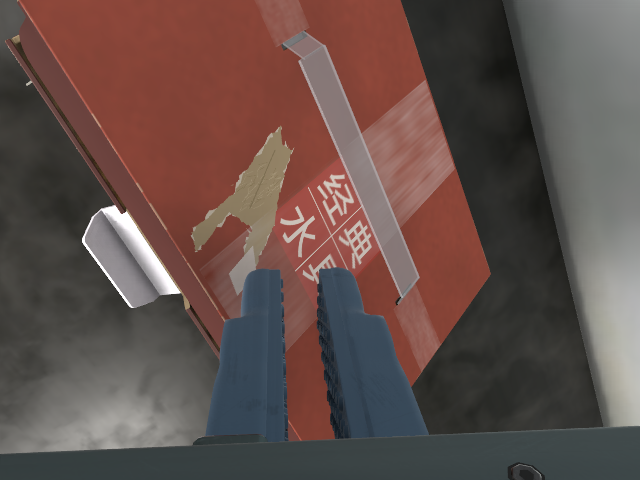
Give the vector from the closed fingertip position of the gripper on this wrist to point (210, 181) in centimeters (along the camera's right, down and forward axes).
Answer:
(-2.9, -3.7, 0.9)

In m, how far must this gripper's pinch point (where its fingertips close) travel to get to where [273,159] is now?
0.054

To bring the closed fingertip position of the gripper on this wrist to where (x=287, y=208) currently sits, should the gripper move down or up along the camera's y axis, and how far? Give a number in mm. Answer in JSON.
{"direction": "up", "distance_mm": 29}

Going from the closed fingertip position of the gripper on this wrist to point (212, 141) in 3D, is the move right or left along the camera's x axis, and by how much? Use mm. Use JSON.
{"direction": "left", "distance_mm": 29}

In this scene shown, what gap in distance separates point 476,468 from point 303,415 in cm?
14.3

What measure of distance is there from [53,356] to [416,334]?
0.847 feet

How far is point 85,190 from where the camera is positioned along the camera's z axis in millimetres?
336

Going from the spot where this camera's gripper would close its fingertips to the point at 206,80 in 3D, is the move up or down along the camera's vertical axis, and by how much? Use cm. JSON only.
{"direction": "up", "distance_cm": 6.9}

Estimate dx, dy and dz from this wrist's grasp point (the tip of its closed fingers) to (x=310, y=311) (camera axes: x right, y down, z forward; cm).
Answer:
(0.3, 1.0, 4.2)

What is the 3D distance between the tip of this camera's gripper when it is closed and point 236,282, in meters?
0.029

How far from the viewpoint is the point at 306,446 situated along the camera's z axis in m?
0.073

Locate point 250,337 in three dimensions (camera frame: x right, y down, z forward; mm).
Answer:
(-16, 22, 121)

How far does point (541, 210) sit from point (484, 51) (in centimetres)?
14.8

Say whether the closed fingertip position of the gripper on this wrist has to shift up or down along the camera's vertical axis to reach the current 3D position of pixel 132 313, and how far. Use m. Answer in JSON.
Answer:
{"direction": "down", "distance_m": 0.034}

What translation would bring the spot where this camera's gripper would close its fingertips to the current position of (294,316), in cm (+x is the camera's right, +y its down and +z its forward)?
(-0.3, 1.1, 3.7)

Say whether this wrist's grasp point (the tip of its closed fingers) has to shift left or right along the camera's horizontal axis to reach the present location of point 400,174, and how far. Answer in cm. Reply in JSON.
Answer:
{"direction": "right", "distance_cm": 4.3}

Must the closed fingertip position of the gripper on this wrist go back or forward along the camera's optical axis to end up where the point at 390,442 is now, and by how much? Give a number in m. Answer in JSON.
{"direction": "back", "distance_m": 0.089}

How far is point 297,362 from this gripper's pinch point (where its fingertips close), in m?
0.049

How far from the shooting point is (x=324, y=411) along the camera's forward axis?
21.3 centimetres

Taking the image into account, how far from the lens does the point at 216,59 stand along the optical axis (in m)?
0.171
